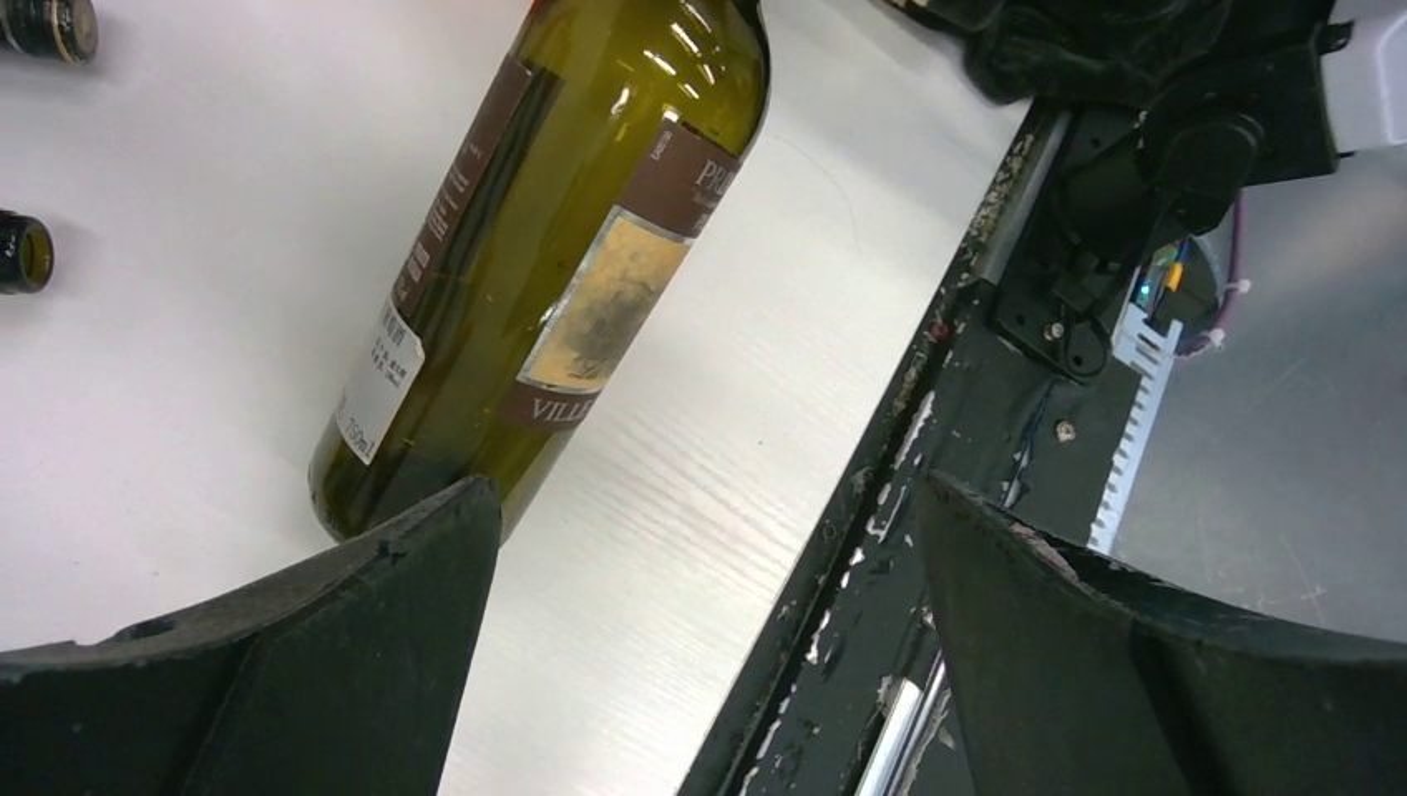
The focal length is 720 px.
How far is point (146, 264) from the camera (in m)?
0.28
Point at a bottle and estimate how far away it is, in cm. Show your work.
Pixel: (608, 141)
Edge pixels: (430, 210), (645, 318)
Apparent span = sqrt((645 - 430)^2 + (318 - 210)^2) = 241 px
True span ≈ 6.8 cm
Distance from the camera = focal length * true span / apparent span = 720 * 6.8 / 241 = 20.3 cm
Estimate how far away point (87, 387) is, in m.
0.27
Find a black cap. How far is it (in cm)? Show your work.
Pixel: (27, 244)
Edge pixels: (26, 218), (26, 292)
Apparent span = 292 - 218 = 74 px
True span ≈ 2.5 cm
Distance from the camera = focal length * true span / apparent span = 720 * 2.5 / 74 = 24.3 cm
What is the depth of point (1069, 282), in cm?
39.1
